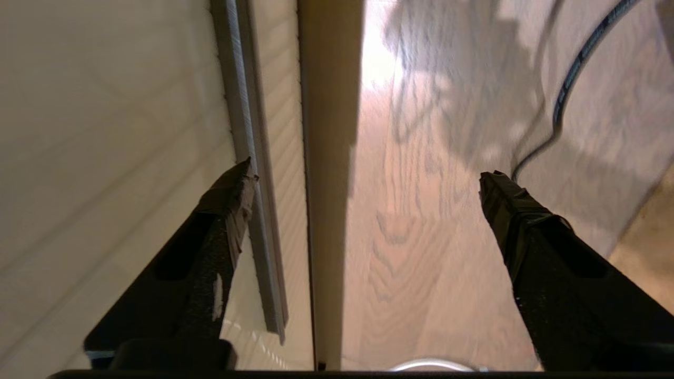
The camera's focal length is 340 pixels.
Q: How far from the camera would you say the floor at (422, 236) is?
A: About 22.6 inches
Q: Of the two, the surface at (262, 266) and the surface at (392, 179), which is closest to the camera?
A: The surface at (262, 266)
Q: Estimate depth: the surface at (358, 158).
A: About 19.4 inches
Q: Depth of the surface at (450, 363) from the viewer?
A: About 31.5 inches
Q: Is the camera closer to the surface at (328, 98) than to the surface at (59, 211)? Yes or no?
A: No
